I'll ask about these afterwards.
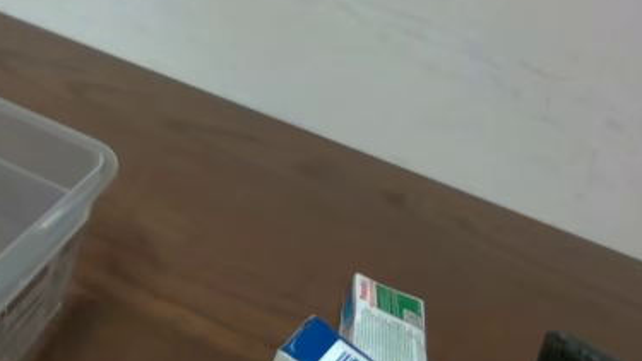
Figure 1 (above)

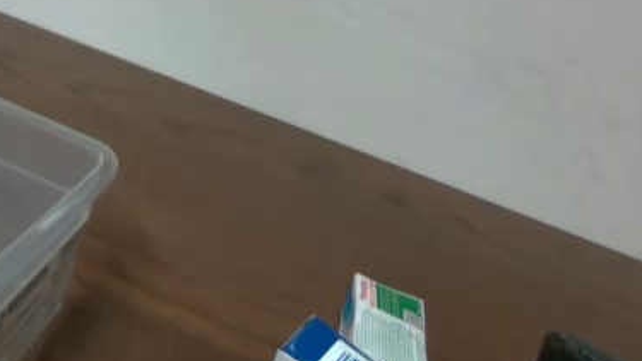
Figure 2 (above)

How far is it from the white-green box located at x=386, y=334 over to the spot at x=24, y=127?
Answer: Around 236 mm
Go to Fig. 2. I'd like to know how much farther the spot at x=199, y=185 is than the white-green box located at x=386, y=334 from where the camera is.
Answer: Around 109 mm
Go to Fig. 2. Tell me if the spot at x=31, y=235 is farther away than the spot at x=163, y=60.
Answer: No
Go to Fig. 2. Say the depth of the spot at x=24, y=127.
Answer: Around 262 mm
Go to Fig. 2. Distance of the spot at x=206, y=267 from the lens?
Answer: Around 374 mm
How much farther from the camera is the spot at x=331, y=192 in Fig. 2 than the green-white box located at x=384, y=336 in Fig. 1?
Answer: 180 mm
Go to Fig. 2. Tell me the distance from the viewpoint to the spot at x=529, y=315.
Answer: Around 476 mm
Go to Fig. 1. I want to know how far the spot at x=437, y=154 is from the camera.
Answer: Around 592 mm
